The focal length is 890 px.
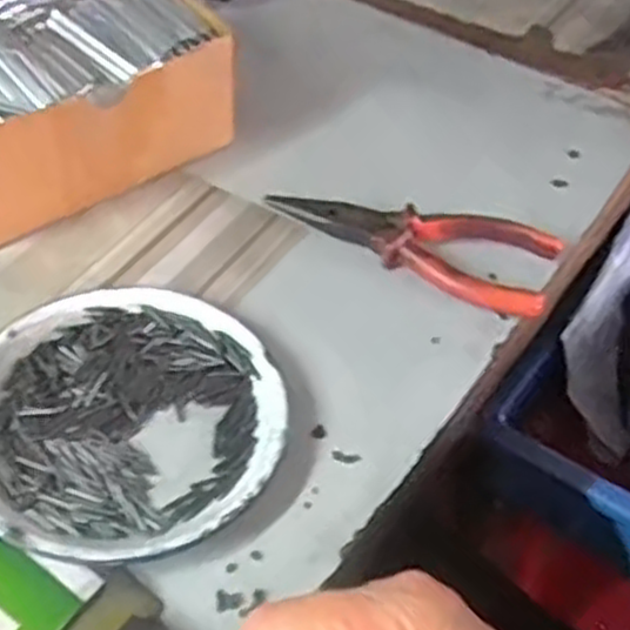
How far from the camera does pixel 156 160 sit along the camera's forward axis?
1.521 ft

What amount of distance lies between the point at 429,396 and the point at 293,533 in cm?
9.4

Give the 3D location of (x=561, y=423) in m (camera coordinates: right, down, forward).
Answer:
(0.149, 0.066, 0.551)

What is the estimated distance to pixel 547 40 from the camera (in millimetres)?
616

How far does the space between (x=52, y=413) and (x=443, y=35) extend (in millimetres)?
375

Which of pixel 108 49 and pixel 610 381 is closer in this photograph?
pixel 108 49

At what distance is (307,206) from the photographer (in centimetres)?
46.8

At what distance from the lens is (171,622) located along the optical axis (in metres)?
0.319

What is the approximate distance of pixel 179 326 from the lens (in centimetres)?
40.4

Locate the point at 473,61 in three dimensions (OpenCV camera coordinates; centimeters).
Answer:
(10.0, -16.1, 57.0)

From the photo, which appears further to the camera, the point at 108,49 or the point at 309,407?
the point at 108,49

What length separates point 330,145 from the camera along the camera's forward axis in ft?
1.868

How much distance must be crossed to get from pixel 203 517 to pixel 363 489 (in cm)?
6.6

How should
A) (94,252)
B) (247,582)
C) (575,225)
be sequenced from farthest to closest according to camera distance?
(575,225) > (94,252) > (247,582)

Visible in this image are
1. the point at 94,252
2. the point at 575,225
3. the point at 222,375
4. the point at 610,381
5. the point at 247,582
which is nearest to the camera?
the point at 247,582

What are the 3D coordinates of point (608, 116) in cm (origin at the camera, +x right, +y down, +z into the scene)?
(17.9, -12.1, 55.4)

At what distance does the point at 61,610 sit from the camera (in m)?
0.315

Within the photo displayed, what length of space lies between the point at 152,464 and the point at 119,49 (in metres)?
0.231

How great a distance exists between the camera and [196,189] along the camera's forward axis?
18.85 inches

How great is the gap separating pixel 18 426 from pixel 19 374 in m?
0.027

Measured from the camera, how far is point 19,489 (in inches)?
13.56

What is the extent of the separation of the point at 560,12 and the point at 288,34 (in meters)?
0.210

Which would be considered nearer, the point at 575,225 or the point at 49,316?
the point at 49,316
